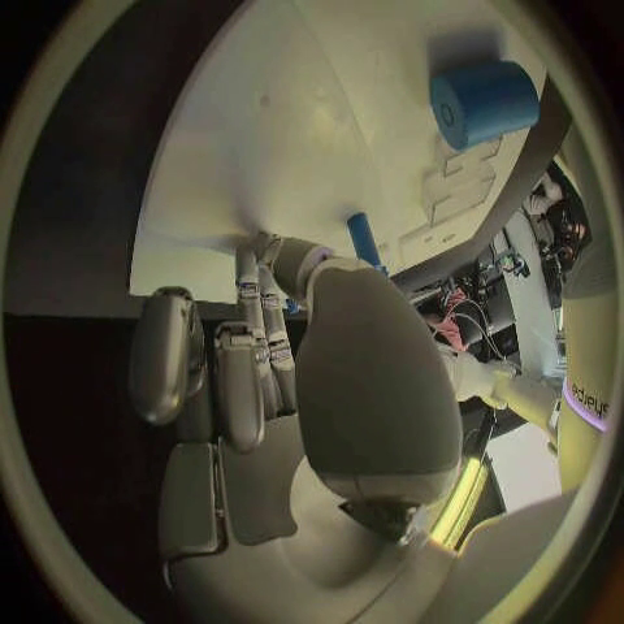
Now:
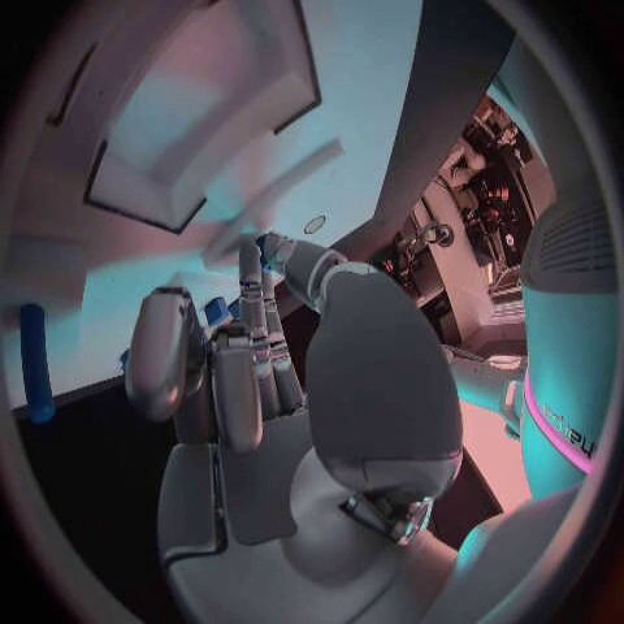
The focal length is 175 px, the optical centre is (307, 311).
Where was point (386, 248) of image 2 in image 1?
[468, 267]
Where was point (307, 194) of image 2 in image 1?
[454, 223]
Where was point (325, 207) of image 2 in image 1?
[455, 230]
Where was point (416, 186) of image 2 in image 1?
[500, 221]
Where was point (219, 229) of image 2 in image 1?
[417, 228]
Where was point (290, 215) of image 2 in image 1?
[443, 231]
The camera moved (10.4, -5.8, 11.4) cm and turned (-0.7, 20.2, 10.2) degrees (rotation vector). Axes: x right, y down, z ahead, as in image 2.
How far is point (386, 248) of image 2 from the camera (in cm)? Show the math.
In image 1: (468, 267)
Lens distortion: too large to triangulate
Depth by eye ≈ 55.0 cm
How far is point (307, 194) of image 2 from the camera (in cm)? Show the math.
In image 1: (454, 223)
Lens distortion: too large to triangulate
Depth by eye ≈ 10.9 cm
